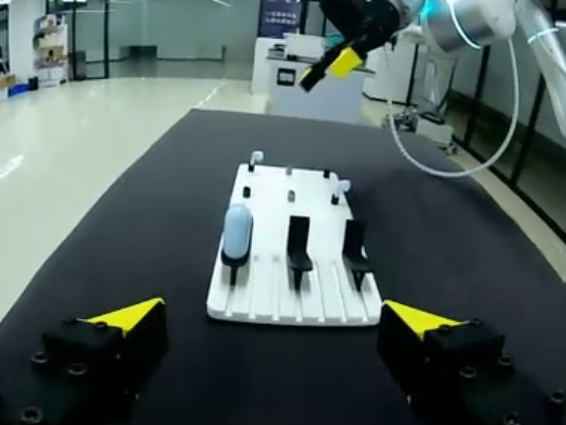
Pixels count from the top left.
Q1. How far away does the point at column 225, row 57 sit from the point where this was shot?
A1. Roughly 445.6 centimetres.

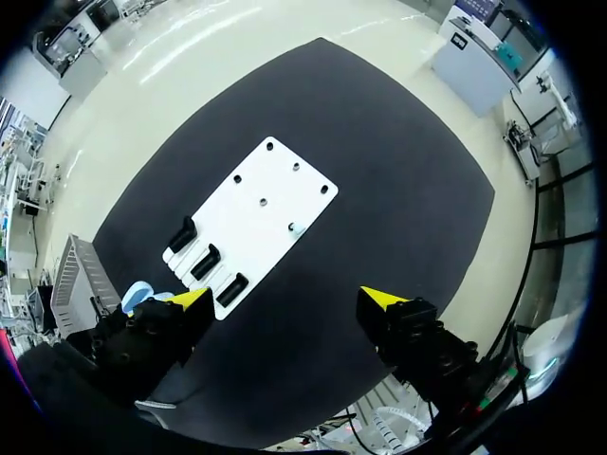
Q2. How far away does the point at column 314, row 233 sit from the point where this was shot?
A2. Roughly 31.6 centimetres.

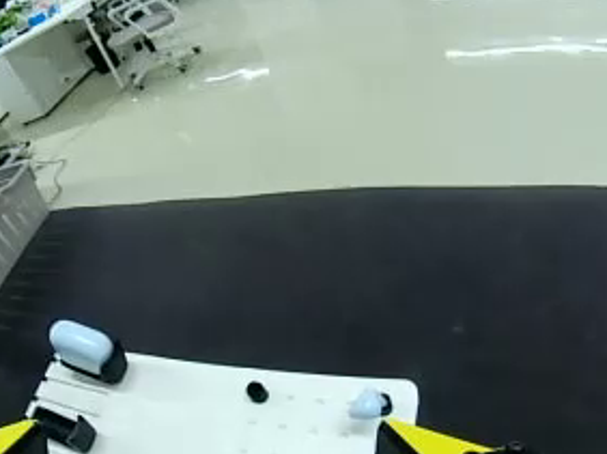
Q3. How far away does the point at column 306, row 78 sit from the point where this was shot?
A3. Roughly 240.3 centimetres.

